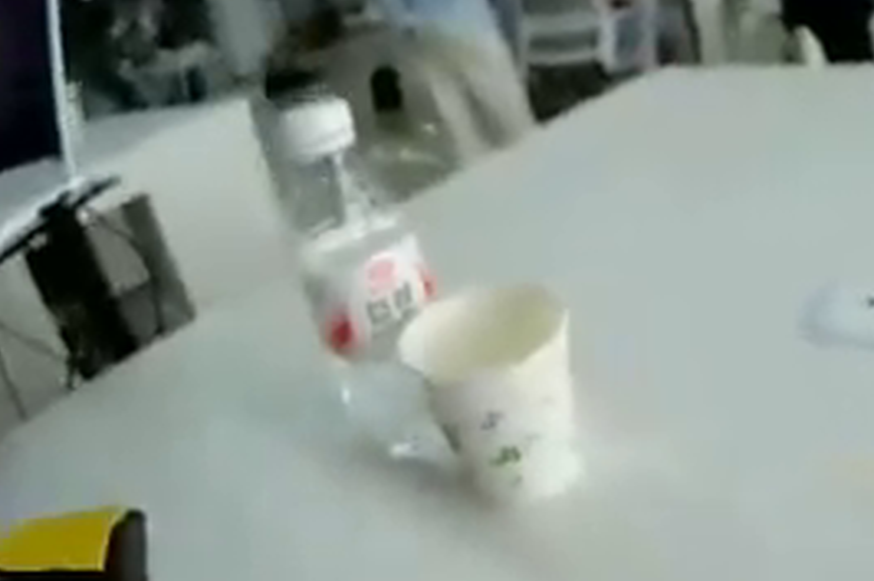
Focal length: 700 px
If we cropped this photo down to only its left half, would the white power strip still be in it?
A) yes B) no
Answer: B
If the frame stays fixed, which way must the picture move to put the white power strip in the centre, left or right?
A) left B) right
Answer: A
